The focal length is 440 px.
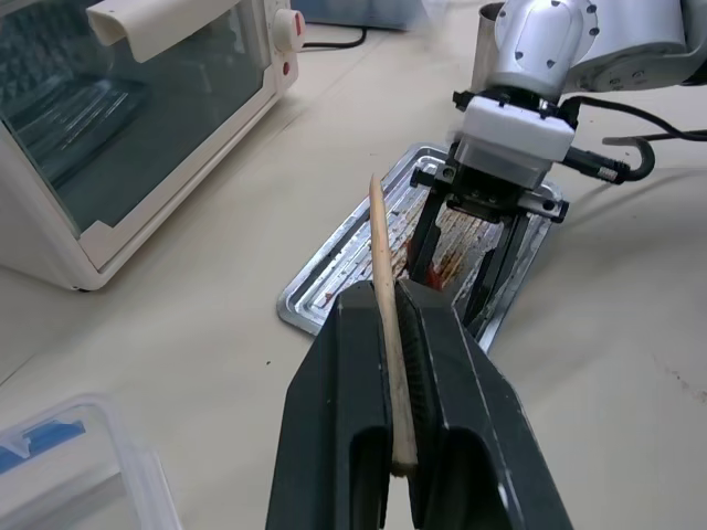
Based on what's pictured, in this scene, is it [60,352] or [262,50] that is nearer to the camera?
[60,352]

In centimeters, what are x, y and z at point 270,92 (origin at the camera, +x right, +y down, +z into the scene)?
(-8.1, -17.1, 42.6)

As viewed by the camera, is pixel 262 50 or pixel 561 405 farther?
pixel 262 50

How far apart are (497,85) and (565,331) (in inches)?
6.25

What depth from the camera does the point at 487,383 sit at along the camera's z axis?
65 mm

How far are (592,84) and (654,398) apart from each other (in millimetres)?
190

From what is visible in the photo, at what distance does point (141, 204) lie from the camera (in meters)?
0.298

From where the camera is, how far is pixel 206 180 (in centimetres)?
40.2

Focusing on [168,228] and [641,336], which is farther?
[168,228]

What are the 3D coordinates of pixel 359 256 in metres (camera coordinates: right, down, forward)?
(0.005, -0.007, 0.327)

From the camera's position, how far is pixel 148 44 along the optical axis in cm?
21.5

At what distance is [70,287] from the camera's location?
28.7cm

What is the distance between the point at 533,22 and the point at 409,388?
9.87 inches

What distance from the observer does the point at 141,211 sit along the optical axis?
0.299 meters

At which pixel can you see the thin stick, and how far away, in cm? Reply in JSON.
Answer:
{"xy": [381, 253], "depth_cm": 10.7}

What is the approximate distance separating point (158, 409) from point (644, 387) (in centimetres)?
29.0

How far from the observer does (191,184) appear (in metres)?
0.345

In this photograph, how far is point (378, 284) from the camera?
93mm
